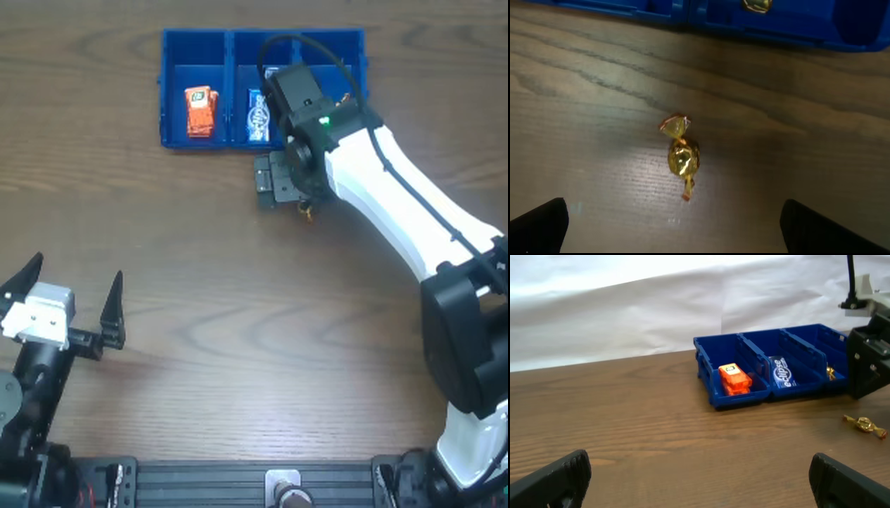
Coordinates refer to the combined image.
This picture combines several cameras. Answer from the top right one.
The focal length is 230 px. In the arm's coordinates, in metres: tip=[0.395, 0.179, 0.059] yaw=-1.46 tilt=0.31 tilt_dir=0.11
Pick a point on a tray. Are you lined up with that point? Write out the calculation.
Tray: at (803, 31)
Going straight down, the gripper lands at: (677, 158)
Offset right in the picture ≈ 0.068 m
Offset up in the picture ≈ 0.079 m
Picture right, in the arm's axes = (cos(yaw), sin(yaw)) = (cos(-1.46), sin(-1.46)) = (0.111, -0.994)
Picture up, in the arm's axes = (-sin(yaw), cos(yaw)) = (0.994, 0.111)
Move = offset right * picture right + offset up * picture up = 0.068 * (0.111, -0.994) + 0.079 * (0.994, 0.111) = (0.086, -0.059) m
New position = tip + move = (0.395, 0.179) + (0.086, -0.059) = (0.481, 0.120) m
Distance to move = sqrt(0.086^2 + (-0.059)^2) = 0.104 m
Lined up (within 0.02 m)? 0.104 >= 0.02, so no
